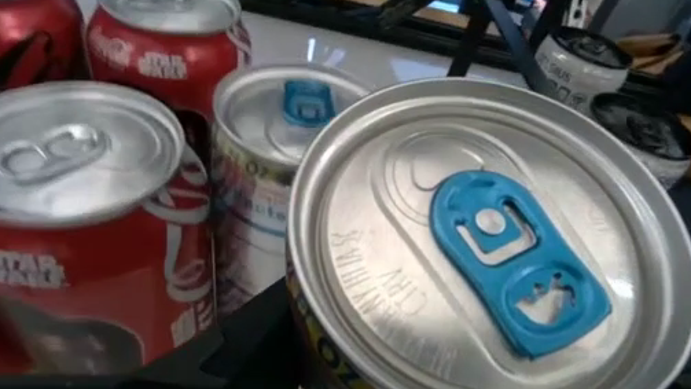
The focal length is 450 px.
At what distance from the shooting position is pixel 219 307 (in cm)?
16.6

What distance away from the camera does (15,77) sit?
0.170 m

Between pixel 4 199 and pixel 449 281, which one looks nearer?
pixel 449 281

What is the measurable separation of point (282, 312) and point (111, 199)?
0.174 feet

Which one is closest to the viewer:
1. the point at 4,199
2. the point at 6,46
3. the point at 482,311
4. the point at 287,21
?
the point at 482,311

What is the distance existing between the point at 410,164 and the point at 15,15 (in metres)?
0.171

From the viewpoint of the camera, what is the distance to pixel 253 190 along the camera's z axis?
115mm

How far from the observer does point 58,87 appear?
0.124m

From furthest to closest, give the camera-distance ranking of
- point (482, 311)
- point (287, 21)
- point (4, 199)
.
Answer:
point (287, 21), point (4, 199), point (482, 311)

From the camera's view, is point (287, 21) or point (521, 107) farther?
point (287, 21)

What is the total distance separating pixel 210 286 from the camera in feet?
0.494

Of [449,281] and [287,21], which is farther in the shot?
[287,21]

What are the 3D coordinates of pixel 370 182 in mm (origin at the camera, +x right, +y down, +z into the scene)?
(4, -2, 70)

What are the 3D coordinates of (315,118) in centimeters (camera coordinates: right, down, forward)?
(-0.8, -2.1, 12.4)

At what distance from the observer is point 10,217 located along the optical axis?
3.72 inches

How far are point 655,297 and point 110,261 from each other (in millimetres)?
105

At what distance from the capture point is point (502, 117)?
7.6 centimetres

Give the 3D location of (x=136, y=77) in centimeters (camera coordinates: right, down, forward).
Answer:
(-7.9, -4.4, 17.1)

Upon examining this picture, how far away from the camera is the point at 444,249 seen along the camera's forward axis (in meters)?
0.061

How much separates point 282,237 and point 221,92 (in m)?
0.042

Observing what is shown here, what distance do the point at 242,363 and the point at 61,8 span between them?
0.179 metres

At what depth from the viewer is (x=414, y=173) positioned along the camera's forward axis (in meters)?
0.070

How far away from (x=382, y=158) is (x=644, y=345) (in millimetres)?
46
